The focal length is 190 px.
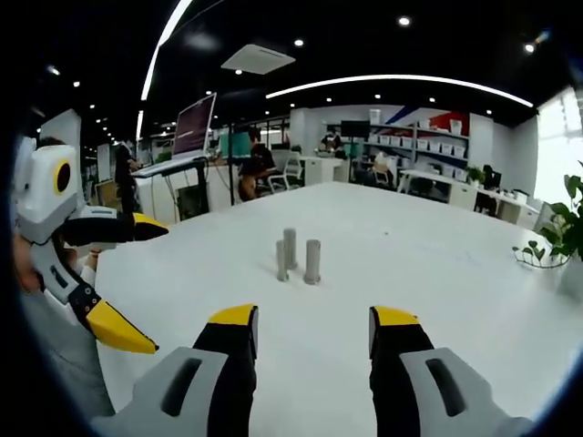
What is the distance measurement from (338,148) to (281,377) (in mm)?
4597

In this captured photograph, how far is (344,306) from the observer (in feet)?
0.748

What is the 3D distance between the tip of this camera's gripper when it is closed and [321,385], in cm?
8.6

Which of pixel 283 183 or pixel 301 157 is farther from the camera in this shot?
pixel 301 157

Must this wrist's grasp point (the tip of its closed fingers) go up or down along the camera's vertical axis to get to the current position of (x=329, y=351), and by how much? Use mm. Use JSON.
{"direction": "down", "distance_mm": 70}

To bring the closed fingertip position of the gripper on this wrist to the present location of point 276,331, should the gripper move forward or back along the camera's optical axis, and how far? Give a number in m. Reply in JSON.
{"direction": "forward", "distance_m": 0.063}

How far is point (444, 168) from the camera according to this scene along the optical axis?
3696mm

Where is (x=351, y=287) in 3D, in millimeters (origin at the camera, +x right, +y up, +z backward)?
(69, -94, -265)

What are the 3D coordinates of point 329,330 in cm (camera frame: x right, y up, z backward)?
(2.9, -12.2, -19.3)

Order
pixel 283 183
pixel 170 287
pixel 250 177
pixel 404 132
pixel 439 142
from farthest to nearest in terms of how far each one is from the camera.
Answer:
pixel 404 132 > pixel 439 142 > pixel 283 183 > pixel 250 177 > pixel 170 287

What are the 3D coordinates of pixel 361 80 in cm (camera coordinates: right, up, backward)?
(149.4, 369.5, -387.7)

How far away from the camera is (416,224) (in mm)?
509

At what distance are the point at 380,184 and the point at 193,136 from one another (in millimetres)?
3885

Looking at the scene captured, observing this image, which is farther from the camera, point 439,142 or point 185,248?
point 439,142

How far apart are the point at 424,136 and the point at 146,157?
6.553 metres

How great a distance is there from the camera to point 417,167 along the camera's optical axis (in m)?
4.119

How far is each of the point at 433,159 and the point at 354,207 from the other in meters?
4.642

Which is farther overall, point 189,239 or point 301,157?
point 301,157

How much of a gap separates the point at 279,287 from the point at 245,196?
2.048m

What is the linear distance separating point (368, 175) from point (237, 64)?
3.451 meters

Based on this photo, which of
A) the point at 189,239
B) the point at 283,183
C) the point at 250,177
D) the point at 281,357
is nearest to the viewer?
the point at 281,357

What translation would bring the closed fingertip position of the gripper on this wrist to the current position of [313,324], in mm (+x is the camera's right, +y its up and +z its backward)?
(8, -56, -76)

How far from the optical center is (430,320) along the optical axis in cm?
18.7

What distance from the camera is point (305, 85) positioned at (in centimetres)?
387.9

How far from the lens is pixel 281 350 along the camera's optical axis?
16.5 centimetres

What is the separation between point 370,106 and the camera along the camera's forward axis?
4585 millimetres

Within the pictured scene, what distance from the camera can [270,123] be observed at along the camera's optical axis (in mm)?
5500
